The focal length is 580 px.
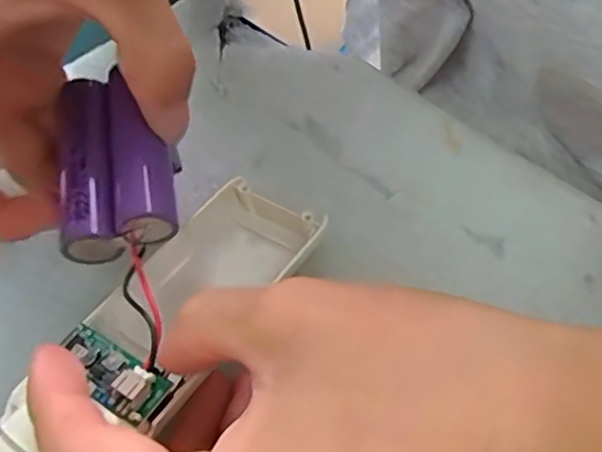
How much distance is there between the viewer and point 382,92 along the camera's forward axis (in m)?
0.239

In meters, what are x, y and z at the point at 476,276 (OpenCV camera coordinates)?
(0.062, 0.018, 0.192)

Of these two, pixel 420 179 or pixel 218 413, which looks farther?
pixel 420 179

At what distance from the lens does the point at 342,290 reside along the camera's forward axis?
0.419 feet

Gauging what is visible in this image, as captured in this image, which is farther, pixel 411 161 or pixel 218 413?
pixel 411 161

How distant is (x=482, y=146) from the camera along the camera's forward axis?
0.709 feet

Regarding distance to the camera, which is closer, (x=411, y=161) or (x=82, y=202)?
(x=82, y=202)

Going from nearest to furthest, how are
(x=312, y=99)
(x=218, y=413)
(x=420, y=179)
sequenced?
(x=218, y=413) → (x=420, y=179) → (x=312, y=99)

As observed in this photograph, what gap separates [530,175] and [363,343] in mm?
122

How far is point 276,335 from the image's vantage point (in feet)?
0.413

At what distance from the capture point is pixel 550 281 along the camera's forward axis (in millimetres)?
184

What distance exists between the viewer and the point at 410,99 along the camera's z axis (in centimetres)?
23.4

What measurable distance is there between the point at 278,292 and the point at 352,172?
0.321 ft

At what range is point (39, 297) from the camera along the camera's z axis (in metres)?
0.216

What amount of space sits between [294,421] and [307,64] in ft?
0.586

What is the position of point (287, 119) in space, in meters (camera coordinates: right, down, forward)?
(-0.004, -0.043, 0.241)

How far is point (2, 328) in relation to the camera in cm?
21.2

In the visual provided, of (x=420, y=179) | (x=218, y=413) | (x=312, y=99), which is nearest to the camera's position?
(x=218, y=413)

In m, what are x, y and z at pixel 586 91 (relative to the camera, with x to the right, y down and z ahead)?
(0.098, -0.046, 0.189)

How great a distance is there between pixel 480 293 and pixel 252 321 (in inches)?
3.62

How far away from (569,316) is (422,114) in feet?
0.322

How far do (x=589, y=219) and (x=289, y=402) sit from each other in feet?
0.450

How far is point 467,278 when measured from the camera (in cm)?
19.2
